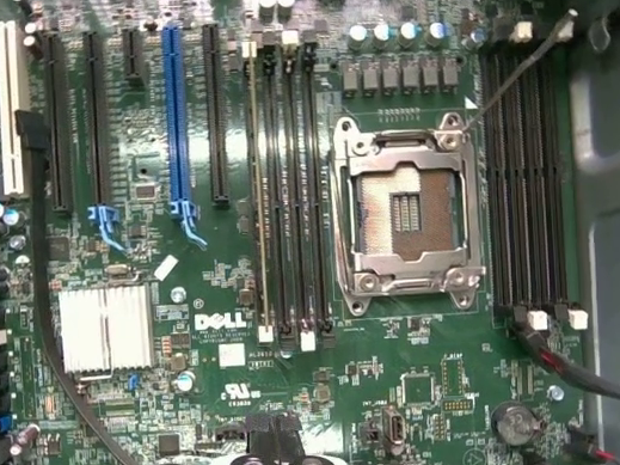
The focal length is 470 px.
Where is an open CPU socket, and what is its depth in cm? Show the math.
Position in the image: (405, 214)
Edges: (402, 131), (411, 294)
Apparent size = sqrt((411 - 402)^2 + (294 - 131)^2) = 163 px
True size: about 8.5 cm
Distance from the camera = focal length * true size / apparent size = 470 * 8.5 / 163 = 24.5 cm
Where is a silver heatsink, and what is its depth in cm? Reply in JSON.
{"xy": [105, 329], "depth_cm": 23.6}
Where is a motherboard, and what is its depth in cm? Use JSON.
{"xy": [225, 354], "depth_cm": 24.6}
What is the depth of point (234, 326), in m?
0.246
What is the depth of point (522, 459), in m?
0.248
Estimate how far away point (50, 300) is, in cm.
24.5
